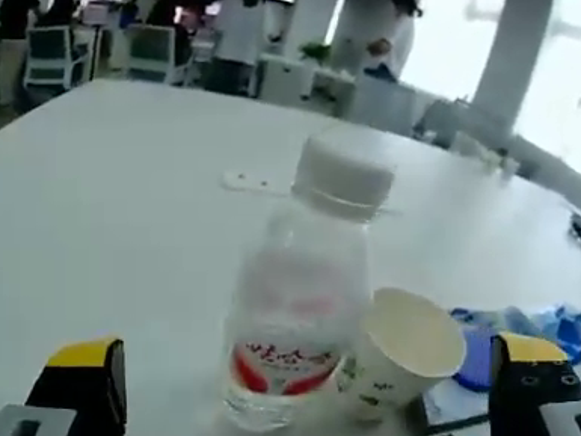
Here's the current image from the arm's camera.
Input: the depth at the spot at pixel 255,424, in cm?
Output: About 16.6 cm.
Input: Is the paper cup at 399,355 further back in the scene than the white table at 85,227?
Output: No.
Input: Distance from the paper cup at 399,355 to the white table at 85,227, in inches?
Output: About 12.0 in.
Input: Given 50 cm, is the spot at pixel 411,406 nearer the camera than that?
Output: Yes.
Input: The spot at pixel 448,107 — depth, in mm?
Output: About 2234 mm.
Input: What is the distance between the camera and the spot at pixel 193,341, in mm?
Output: About 219 mm.
